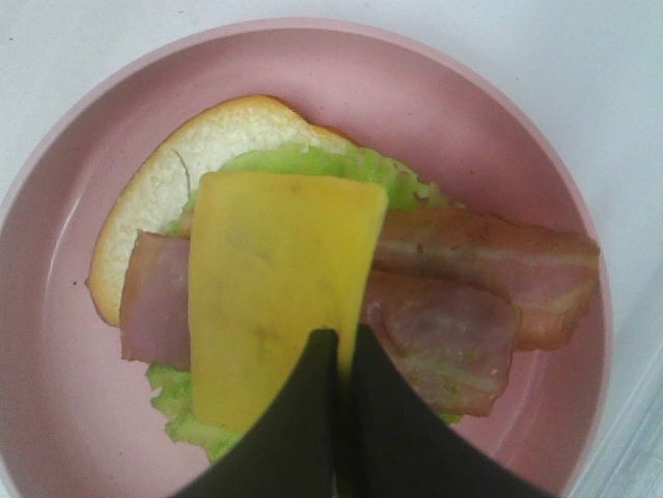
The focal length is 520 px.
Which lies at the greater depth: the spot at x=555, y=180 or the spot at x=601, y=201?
That's the spot at x=601, y=201.
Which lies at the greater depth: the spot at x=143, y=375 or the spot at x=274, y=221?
That's the spot at x=143, y=375.
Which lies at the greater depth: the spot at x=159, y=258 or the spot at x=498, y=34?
That's the spot at x=498, y=34.
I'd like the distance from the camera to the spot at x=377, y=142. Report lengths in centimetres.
Estimated at 19.3 centimeters.
